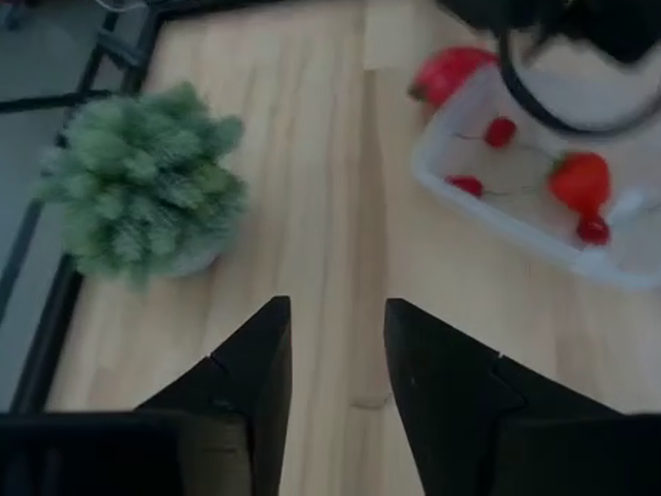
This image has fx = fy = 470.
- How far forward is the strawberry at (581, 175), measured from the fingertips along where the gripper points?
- 22.0 centimetres
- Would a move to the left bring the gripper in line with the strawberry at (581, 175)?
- Nope
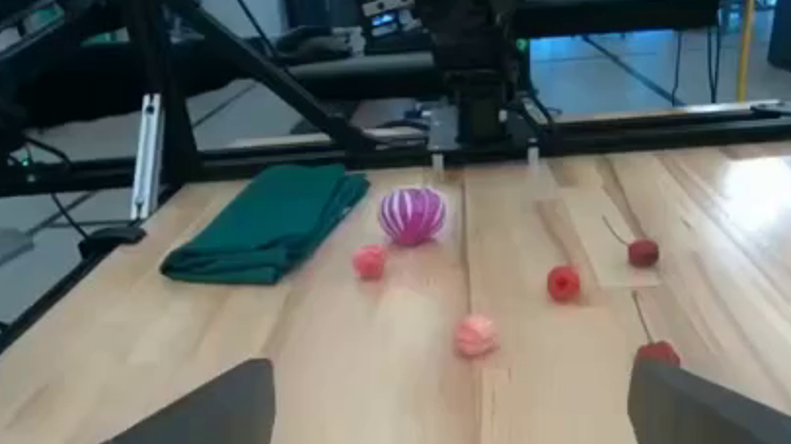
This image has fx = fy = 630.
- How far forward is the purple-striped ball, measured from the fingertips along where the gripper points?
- 40.9 centimetres
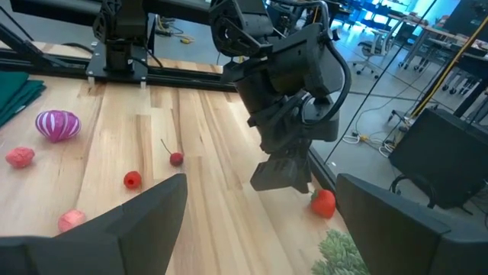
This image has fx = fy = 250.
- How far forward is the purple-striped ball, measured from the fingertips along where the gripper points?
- 25.1 centimetres
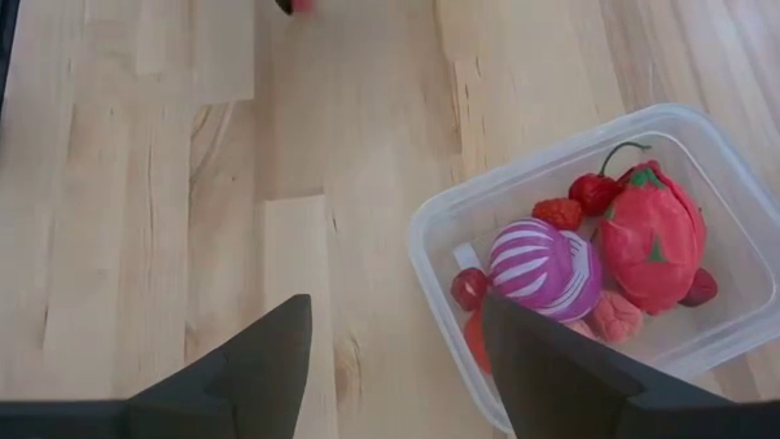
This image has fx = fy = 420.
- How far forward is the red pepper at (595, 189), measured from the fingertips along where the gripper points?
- 13.6 centimetres
